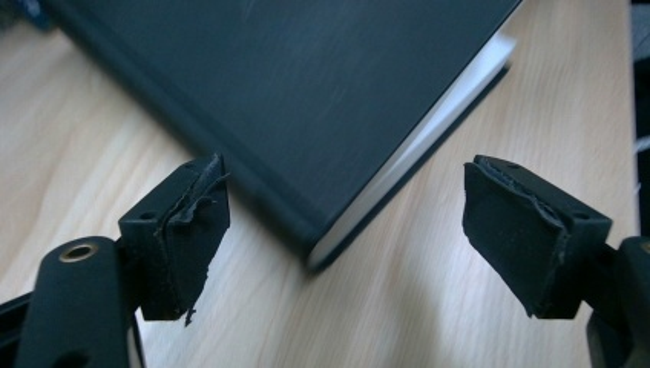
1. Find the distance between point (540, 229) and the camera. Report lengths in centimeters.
Approx. 7.0 cm
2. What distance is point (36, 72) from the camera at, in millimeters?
Approx. 201 mm
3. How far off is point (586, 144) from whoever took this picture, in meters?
Approx. 0.154 m
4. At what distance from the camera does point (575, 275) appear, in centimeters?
Approx. 6.7 cm
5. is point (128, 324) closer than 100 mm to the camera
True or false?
True
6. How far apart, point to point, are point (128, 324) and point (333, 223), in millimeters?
Approx. 80 mm
